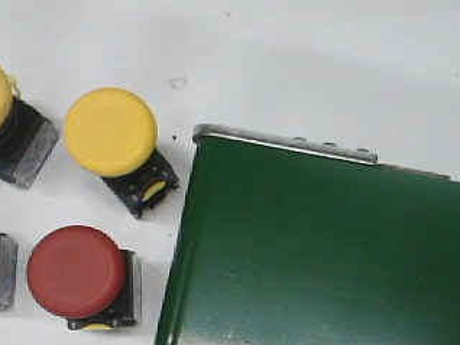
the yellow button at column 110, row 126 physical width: 3.8 cm.
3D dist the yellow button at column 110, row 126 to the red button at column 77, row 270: 6.2 cm.
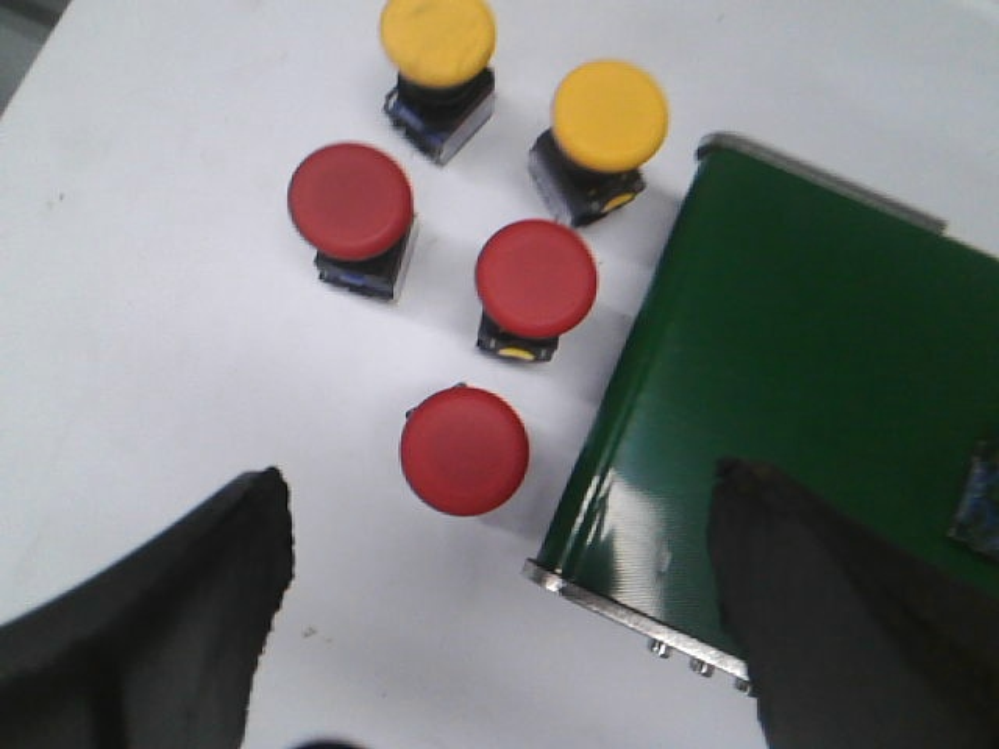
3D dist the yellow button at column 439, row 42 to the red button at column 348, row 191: 5.8 cm.
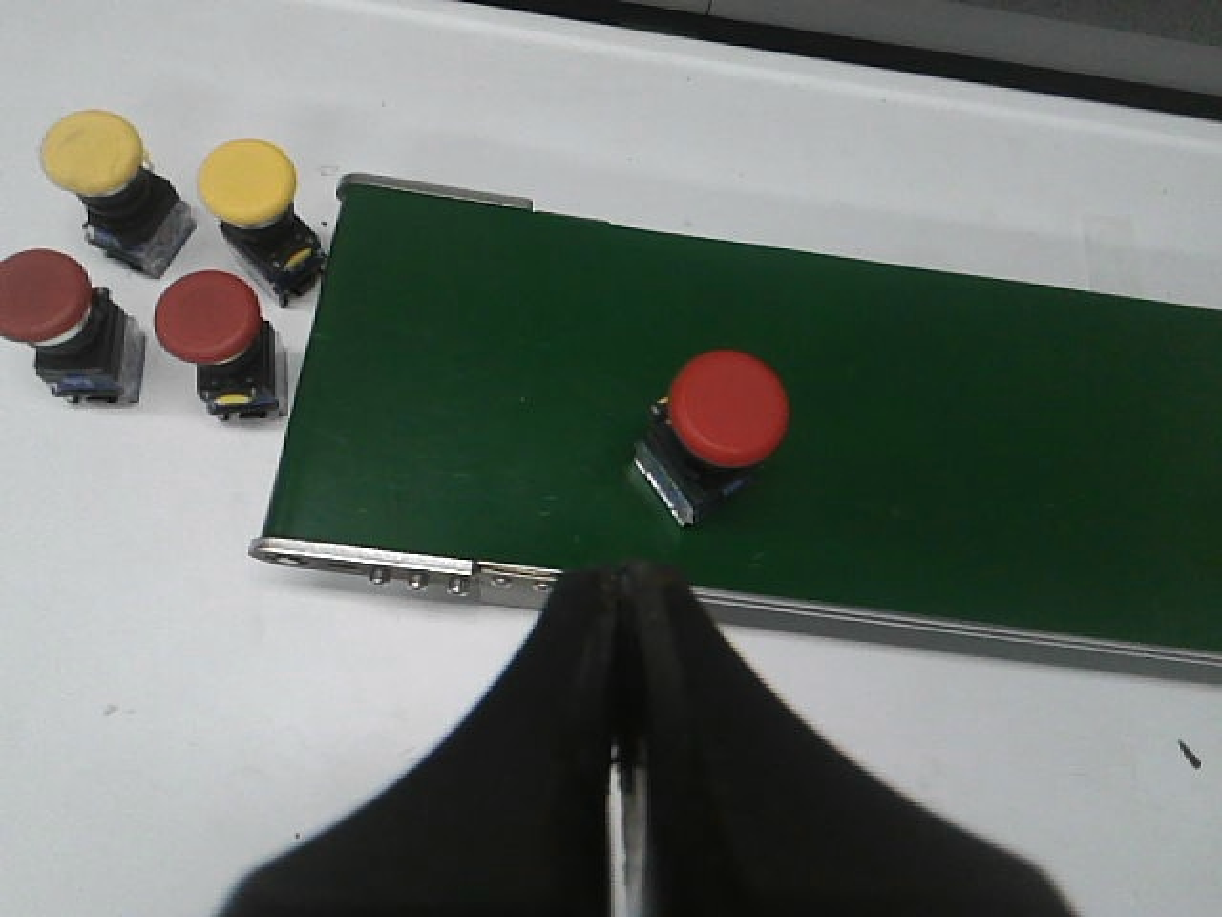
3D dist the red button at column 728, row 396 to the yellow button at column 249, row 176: 21.4 cm.
